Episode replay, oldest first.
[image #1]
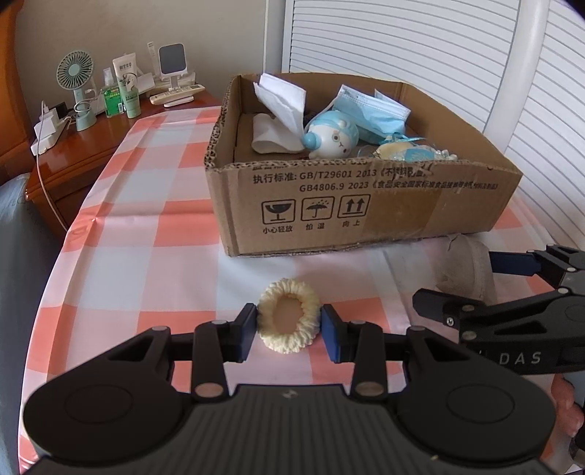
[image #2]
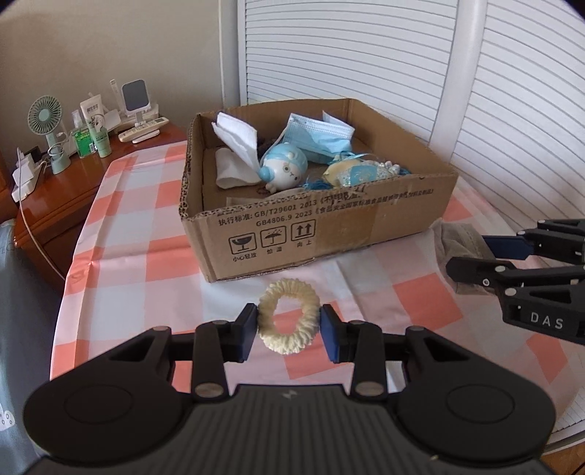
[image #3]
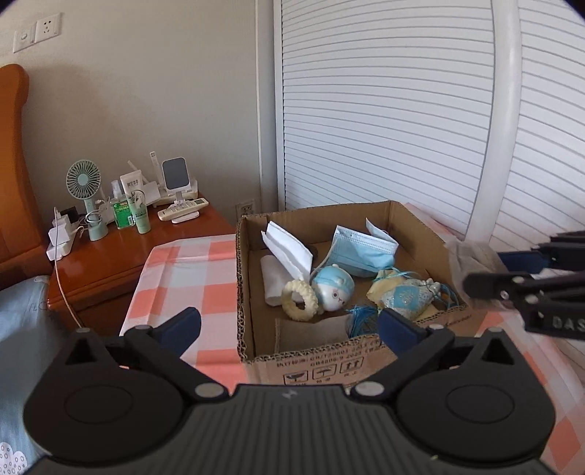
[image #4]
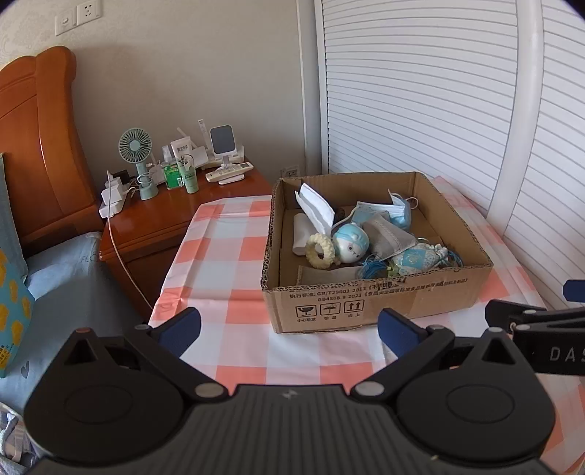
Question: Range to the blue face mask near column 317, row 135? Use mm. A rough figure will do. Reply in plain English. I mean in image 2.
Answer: The blue face mask near column 317, row 135 has a depth from the camera of 330 millimetres.

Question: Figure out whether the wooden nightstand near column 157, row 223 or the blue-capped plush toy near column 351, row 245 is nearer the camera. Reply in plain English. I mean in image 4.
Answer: When the blue-capped plush toy near column 351, row 245 and the wooden nightstand near column 157, row 223 are compared by distance to the camera, the closer is the blue-capped plush toy.

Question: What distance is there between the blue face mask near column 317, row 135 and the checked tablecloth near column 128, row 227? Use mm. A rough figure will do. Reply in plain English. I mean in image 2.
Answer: Taking depth into account, the blue face mask near column 317, row 135 and the checked tablecloth near column 128, row 227 are 262 millimetres apart.

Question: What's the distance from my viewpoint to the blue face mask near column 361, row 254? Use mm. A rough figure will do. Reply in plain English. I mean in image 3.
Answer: The distance from the camera to the blue face mask near column 361, row 254 comes out to 352 millimetres.

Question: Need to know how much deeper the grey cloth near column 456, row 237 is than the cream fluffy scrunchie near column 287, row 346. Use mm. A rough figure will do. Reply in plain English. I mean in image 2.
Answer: With the cream fluffy scrunchie near column 287, row 346 set to zero depth, the grey cloth near column 456, row 237 sits at 43 millimetres.

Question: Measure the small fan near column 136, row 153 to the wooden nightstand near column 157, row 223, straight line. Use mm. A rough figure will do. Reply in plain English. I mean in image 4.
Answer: The real-world distance between the small fan near column 136, row 153 and the wooden nightstand near column 157, row 223 is approximately 239 millimetres.

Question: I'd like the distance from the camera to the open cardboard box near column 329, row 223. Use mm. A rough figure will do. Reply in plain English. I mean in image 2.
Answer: The camera sees the open cardboard box near column 329, row 223 at a depth of 221 millimetres.

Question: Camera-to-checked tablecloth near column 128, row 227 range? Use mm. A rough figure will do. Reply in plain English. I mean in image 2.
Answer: The camera is separated from the checked tablecloth near column 128, row 227 by 282 millimetres.

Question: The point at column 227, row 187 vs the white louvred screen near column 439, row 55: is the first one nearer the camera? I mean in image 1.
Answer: Yep.

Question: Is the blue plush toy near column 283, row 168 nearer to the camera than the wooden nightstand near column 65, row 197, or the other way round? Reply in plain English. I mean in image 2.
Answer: When the wooden nightstand near column 65, row 197 and the blue plush toy near column 283, row 168 are compared by distance to the camera, the closer is the blue plush toy.

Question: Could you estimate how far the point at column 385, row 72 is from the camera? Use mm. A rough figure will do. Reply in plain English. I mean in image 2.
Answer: The range from the camera to the point at column 385, row 72 is 475 millimetres.

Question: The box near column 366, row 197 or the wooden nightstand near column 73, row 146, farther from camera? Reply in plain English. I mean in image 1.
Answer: Out of the box near column 366, row 197 and the wooden nightstand near column 73, row 146, the one further from the camera is the wooden nightstand.

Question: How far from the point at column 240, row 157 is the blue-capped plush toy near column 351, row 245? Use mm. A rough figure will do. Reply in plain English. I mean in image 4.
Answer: From the blue-capped plush toy near column 351, row 245 to the point at column 240, row 157 it is 625 millimetres.

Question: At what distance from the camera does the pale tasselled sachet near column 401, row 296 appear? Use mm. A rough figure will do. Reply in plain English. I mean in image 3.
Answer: Seen from the camera, the pale tasselled sachet near column 401, row 296 lies at a depth of 286 millimetres.

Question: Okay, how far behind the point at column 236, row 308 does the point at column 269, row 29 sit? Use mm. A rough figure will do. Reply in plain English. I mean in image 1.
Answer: From the viewpoint, the point at column 269, row 29 is farther than the point at column 236, row 308 by approximately 557 millimetres.

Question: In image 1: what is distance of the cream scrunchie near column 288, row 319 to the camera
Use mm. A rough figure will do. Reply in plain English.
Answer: The distance from the camera to the cream scrunchie near column 288, row 319 is 155 millimetres.

